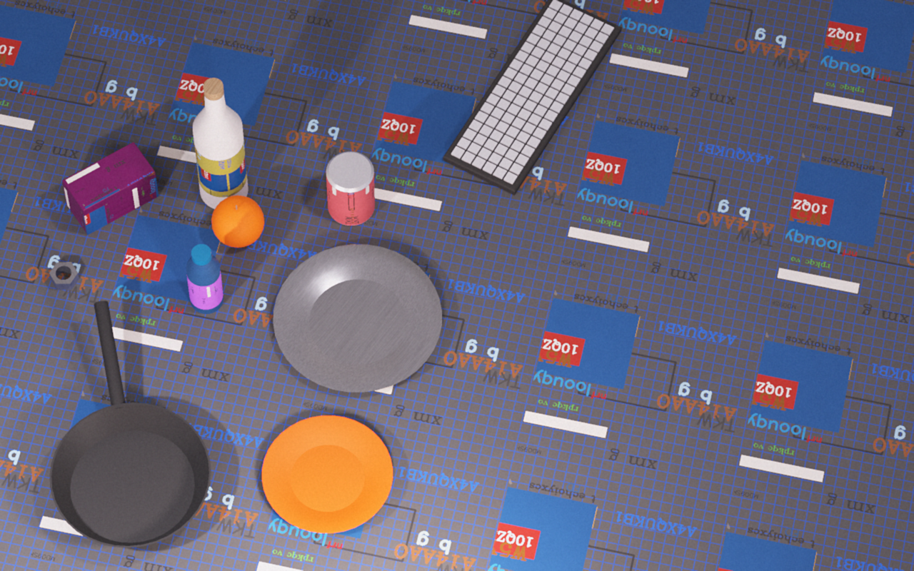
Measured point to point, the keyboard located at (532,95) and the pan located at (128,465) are 3 feet apart.
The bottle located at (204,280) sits 16 feet from the camera.
